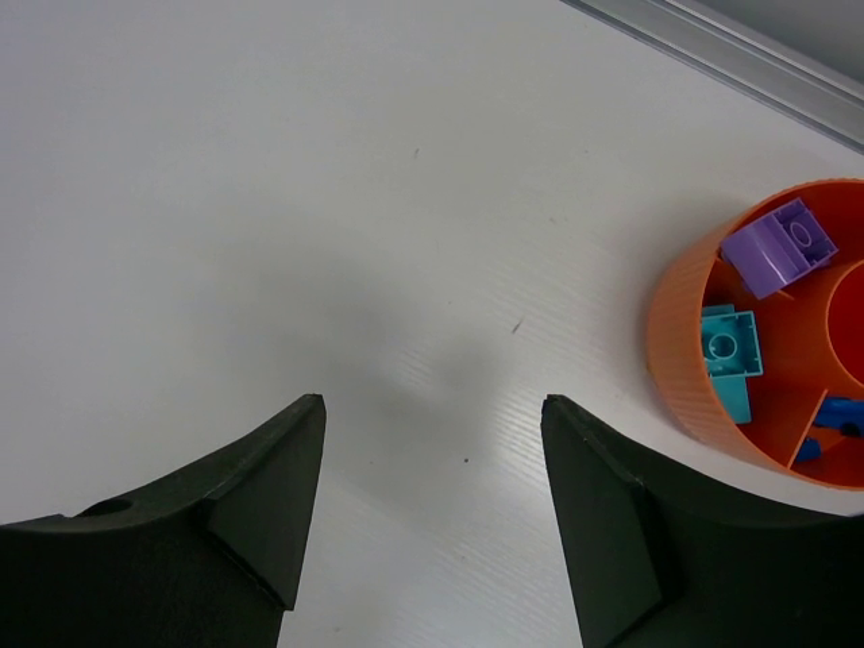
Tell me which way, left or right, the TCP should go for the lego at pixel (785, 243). right
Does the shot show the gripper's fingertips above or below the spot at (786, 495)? above
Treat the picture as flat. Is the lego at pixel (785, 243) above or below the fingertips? above
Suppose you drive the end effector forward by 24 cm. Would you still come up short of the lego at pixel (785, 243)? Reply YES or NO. NO
